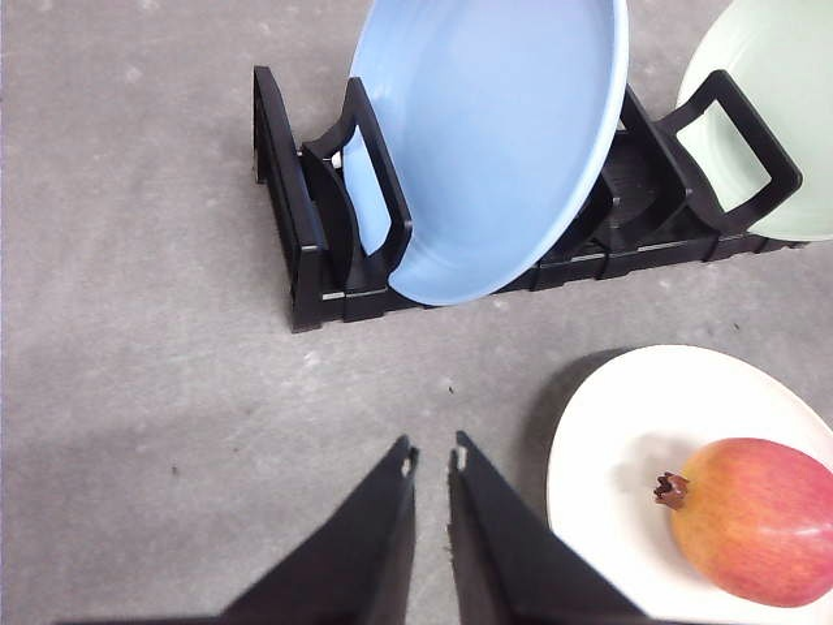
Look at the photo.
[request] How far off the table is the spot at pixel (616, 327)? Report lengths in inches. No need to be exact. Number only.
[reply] 0
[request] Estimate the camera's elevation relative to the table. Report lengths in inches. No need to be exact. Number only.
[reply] 12
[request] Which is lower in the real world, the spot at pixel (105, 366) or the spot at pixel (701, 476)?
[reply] spot at pixel (105, 366)
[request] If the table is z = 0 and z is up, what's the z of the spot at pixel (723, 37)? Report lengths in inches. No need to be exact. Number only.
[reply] 3
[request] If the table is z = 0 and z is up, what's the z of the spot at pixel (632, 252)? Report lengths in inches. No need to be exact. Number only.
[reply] 1
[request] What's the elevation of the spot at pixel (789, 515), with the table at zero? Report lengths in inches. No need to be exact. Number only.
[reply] 3
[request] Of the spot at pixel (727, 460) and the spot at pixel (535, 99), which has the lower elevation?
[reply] spot at pixel (727, 460)
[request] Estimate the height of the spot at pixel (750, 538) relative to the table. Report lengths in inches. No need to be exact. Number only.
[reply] 3
